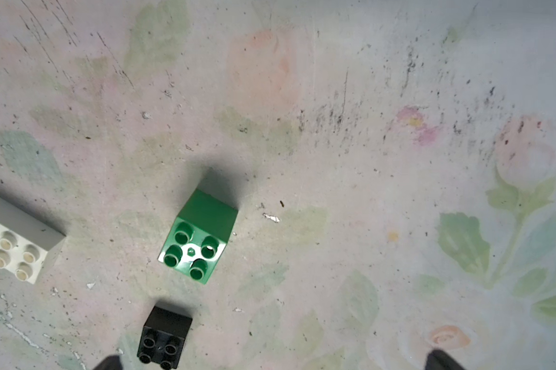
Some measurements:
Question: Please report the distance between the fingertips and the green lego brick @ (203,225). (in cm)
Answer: 10.0

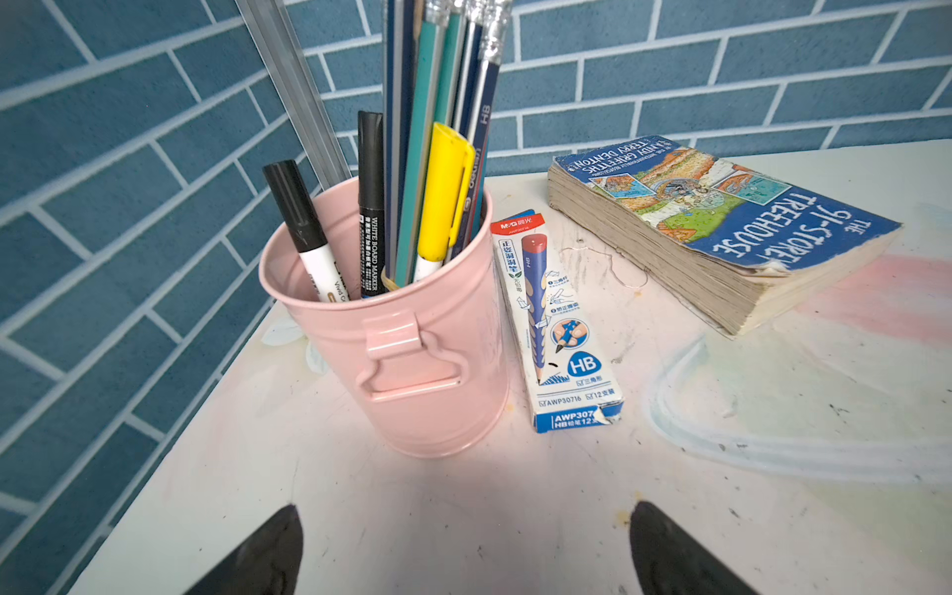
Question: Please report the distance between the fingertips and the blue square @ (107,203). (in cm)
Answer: 32.1

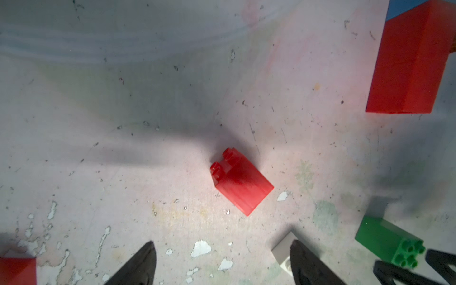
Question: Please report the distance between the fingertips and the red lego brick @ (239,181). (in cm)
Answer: 4.2

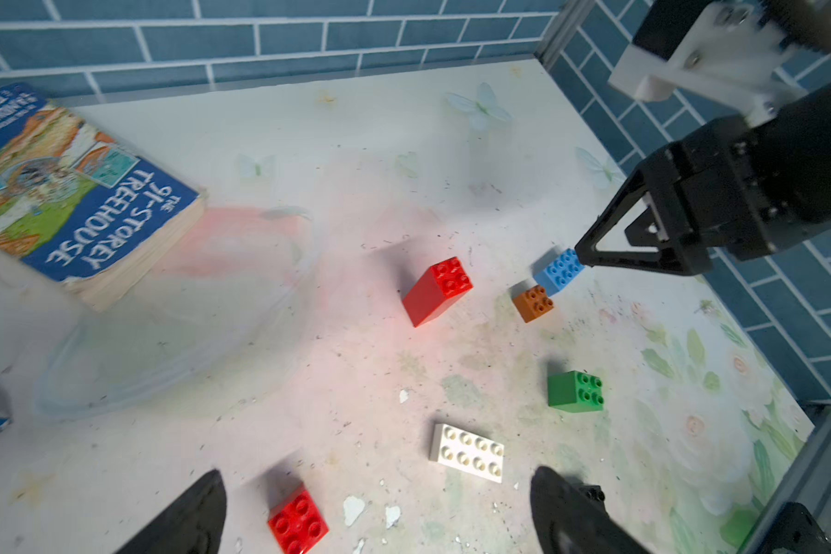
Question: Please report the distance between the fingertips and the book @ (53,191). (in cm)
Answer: 34.4

